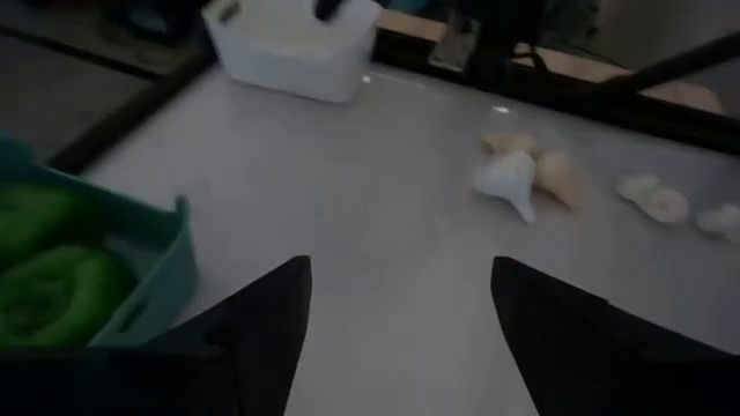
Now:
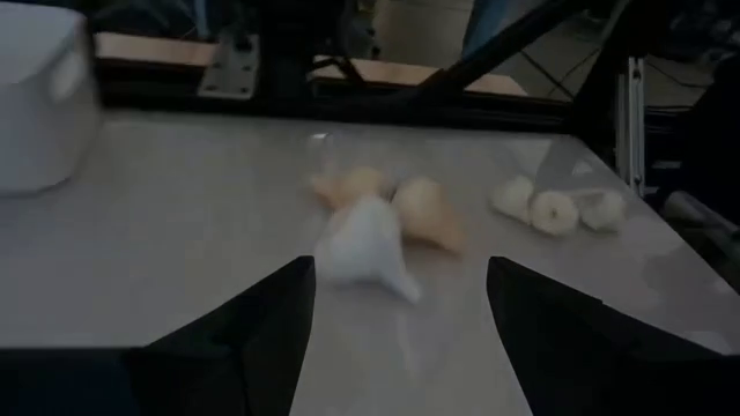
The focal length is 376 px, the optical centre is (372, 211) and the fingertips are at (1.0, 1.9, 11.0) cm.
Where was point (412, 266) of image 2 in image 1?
[535, 203]
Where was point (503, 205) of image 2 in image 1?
[624, 189]
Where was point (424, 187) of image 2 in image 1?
[561, 157]
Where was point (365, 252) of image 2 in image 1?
[505, 183]
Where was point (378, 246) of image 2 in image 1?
[515, 182]
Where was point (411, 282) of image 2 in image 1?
[530, 212]
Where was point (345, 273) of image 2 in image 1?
[487, 190]
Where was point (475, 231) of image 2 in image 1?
[593, 201]
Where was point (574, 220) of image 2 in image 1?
[682, 215]
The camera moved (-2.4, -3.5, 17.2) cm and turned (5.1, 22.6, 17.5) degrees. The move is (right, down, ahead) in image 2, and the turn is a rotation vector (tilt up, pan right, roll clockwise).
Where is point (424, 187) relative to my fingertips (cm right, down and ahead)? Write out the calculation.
In image 1: (561, 157)
Lens distortion: small
Corrected for the turn = (561, 157) rotated by (-5.1, -22.6, -17.5) degrees = (383, 167)
Disparity in x = 383 − 424 = -41 px
Pixels from centre = 383 − 372 = 11 px
Depth = (focal length × move right − pixels from centre × move ahead) / disparity = (376 × (-2.4) − 11 × 17.2) / (-41) = (-902.4 − 189.2) / (-41) = -1091.6 / (-41) = 26.6 cm
Right of the camera = (x − centre x) × depth / focal length = (424 − 372) × 26.6 / 376 = 3.7 cm
Down from the camera = (y − centre y) × depth / focal length = (187 − 211) × 26.6 / 376 = -1.7 cm
Offset = (right, down, depth) − fingertips = (3.7, -1.7, 26.6) − (1.0, 1.9, 11.0) = (2.7, -3.6, 15.6) cm
If I closed now, would that point be between the fingertips? no
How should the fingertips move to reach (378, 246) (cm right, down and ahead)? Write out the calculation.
In image 1: (515, 182)
Lens distortion: small
Corrected for the turn = (515, 182) rotated by (-5.1, -22.6, -17.5) degrees = (353, 199)
Disparity in y = 199 − 246 = -47 px
Pixels from centre = 199 − 211 = -12 px
Depth = (focal length × move down − pixels from centre × move ahead) / disparity = (376 × (-3.5) − (-12) × 17.2) / (-47) = (-1316 − (-206.4)) / (-47) = -1109.6 / (-47) = 23.6 cm
Right of the camera = (x − centre x) × depth / focal length = (378 − 372) × 23.6 / 376 = 0.4 cm
Down from the camera = (y − centre y) × depth / focal length = (246 − 211) × 23.6 / 376 = 2.2 cm
Offset = (right, down, depth) − fingertips = (0.4, 2.2, 23.6) − (1.0, 1.9, 11.0) = (-0.6, 0.3, 12.6) cm
If I closed now, would that point be between the fingertips? no
